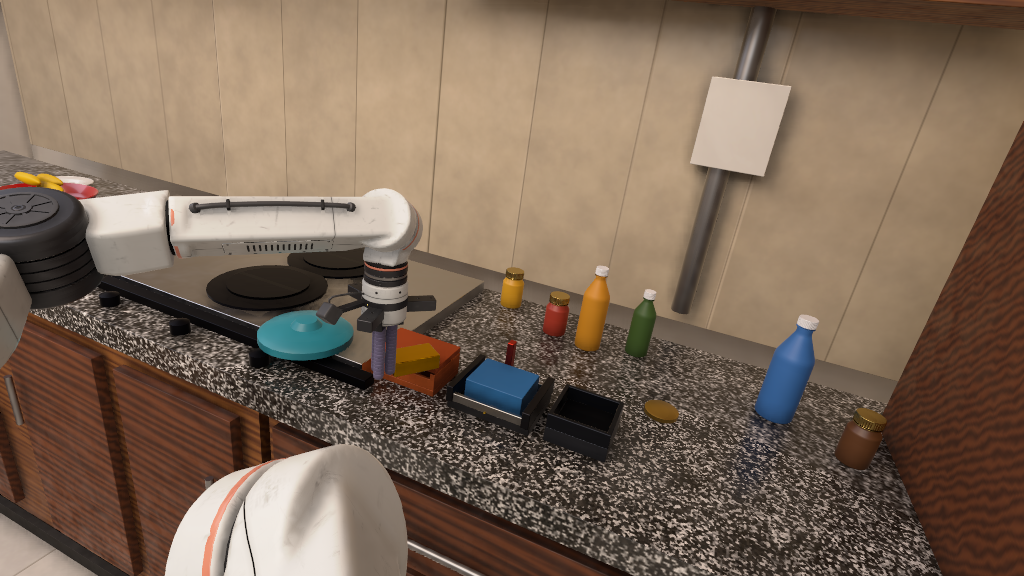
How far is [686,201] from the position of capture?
137.7cm

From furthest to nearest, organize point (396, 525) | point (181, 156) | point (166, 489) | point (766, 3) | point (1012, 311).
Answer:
point (181, 156) → point (166, 489) → point (766, 3) → point (1012, 311) → point (396, 525)

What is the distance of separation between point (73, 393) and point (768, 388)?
1547 mm

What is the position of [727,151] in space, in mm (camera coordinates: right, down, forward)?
(510, -323, 1236)

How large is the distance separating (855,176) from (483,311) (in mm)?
939

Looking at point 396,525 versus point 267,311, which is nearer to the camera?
point 396,525

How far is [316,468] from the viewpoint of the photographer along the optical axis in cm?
22.2

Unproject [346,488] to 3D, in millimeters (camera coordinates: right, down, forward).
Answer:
(-73, 88, 229)

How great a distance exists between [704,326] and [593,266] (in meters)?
0.35

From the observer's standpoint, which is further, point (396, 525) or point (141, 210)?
point (141, 210)

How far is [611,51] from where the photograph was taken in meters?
1.34

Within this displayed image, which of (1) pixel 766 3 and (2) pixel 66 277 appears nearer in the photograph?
(2) pixel 66 277

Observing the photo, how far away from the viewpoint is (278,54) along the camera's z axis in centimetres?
173.0

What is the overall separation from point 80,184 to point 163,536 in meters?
1.18

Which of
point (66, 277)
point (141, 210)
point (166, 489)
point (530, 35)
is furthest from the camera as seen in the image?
point (530, 35)

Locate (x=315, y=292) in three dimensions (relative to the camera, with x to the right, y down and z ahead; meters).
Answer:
(-0.461, 0.011, 1.224)

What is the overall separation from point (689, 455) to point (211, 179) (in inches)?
78.05

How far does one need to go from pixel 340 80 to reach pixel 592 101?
82.9 centimetres

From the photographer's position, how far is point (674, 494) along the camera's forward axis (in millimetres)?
816

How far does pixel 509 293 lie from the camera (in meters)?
1.36

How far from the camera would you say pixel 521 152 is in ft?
4.96

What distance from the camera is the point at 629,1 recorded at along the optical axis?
4.219 feet

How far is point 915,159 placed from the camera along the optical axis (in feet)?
3.82
